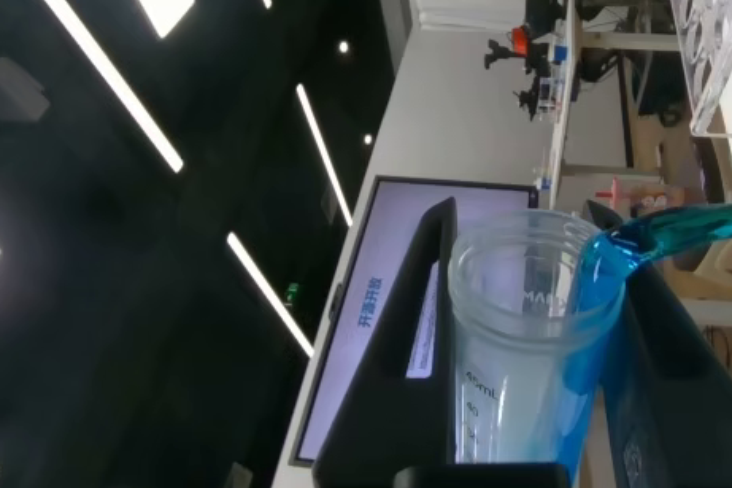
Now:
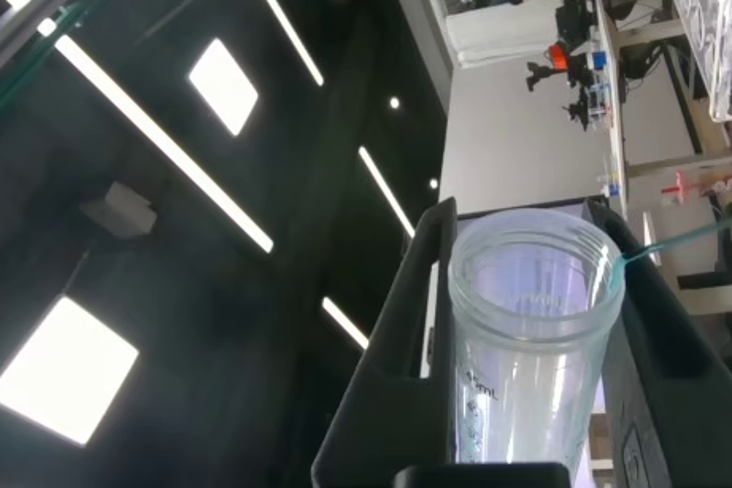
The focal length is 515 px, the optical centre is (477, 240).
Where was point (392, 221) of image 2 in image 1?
[317, 167]
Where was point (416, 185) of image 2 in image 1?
[349, 137]
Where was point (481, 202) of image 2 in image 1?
[415, 169]
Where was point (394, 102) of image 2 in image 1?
[343, 47]
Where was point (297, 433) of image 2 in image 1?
[175, 367]
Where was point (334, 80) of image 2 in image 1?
[283, 6]
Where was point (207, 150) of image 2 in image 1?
[124, 46]
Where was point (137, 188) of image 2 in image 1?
[30, 68]
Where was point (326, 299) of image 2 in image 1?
[231, 234]
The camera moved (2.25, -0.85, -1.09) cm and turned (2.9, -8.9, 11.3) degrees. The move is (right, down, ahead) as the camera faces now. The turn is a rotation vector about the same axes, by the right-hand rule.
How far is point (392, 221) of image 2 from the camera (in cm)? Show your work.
Same point in image 1: (317, 167)
Lens distortion: small
Corrected for the turn = (317, 167) rotated by (-2.9, 8.9, -11.3) degrees = (393, 219)
Shift in y = 219 - 221 = -2 px, too small to triangulate
Depth by eye: about 605.4 cm
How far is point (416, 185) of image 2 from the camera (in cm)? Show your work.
Same point in image 1: (349, 137)
Lens distortion: small
Corrected for the turn = (349, 137) rotated by (-2.9, 8.9, -11.3) degrees = (417, 185)
Shift in x = 417 - 416 = 1 px, too small to triangulate
Depth by eye: about 655.1 cm
